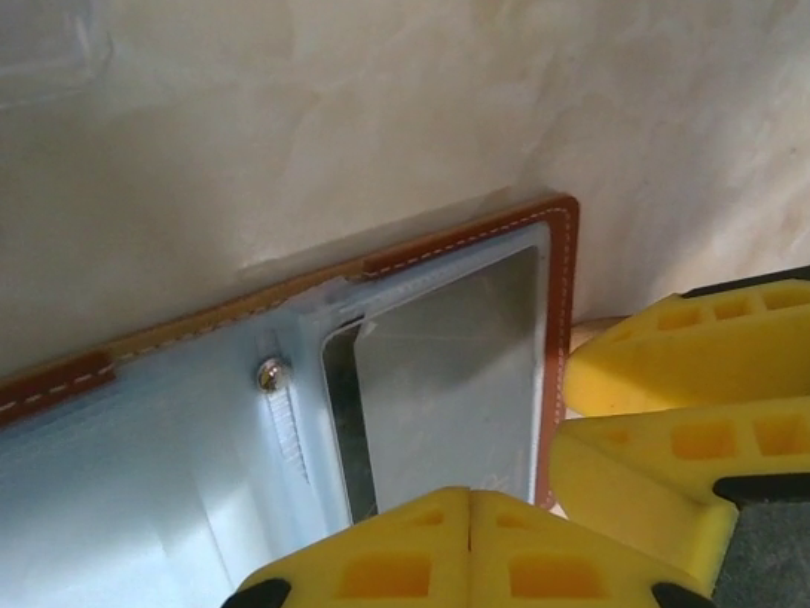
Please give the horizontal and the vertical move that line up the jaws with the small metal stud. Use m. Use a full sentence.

Depth aside, aligning with the small metal stud needs a move of 0.035 meters left and 0.015 meters up.

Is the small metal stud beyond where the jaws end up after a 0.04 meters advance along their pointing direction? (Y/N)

N

